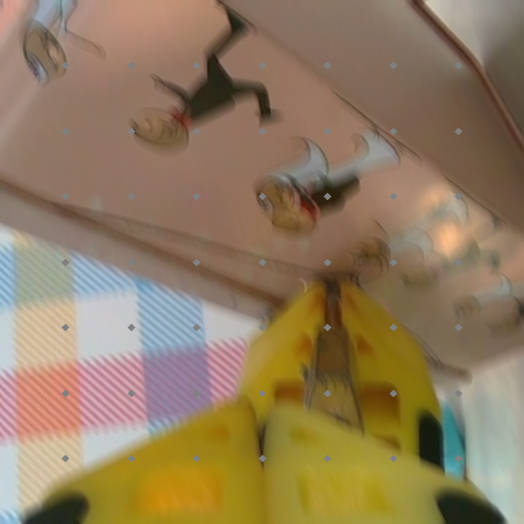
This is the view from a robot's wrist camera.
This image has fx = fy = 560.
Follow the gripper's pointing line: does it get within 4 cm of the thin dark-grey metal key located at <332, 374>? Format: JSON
{"estimate": true}
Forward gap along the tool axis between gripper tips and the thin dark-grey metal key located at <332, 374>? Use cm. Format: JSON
{"estimate_cm": 2.7}
